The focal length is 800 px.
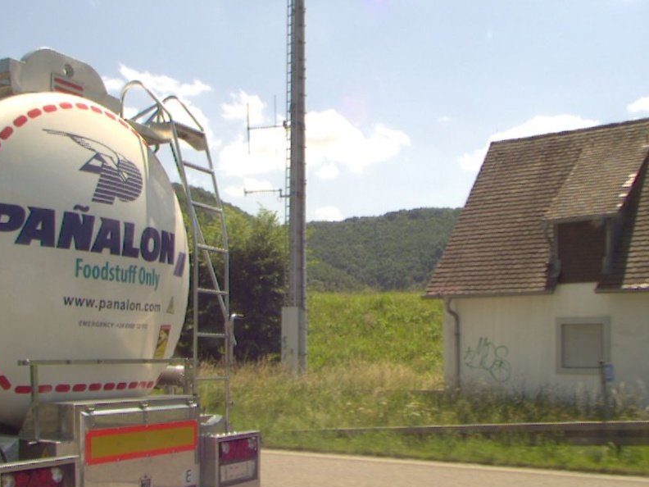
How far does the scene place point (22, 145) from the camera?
4.50m

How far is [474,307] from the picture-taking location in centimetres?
1931

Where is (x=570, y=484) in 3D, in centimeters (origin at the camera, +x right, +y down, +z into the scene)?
(289, 271, 928)

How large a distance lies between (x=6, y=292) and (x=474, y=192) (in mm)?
18166

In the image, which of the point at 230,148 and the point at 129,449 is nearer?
the point at 129,449

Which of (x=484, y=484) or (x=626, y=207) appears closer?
(x=484, y=484)

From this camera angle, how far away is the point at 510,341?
1866 cm

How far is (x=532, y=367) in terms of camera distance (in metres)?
18.3

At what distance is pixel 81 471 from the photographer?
4.28m

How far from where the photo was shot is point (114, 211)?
4869 millimetres

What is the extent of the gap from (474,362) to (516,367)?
106 centimetres

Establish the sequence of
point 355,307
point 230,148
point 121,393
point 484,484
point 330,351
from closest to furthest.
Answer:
point 121,393 < point 230,148 < point 484,484 < point 330,351 < point 355,307

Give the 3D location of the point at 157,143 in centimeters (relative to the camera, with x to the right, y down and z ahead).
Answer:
(-111, -63, 541)

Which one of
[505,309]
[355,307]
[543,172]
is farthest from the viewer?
[355,307]

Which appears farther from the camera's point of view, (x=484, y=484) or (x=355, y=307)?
(x=355, y=307)

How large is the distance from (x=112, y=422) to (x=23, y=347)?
26.4 inches

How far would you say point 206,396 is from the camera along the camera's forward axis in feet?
18.8

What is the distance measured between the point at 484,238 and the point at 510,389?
3.72 meters

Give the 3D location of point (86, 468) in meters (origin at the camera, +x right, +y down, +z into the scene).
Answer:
(-1.31, 1.19, 4.29)

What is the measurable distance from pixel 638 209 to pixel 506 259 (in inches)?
120

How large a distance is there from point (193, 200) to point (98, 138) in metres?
0.90

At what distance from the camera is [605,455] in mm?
10399

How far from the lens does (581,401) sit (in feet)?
57.2
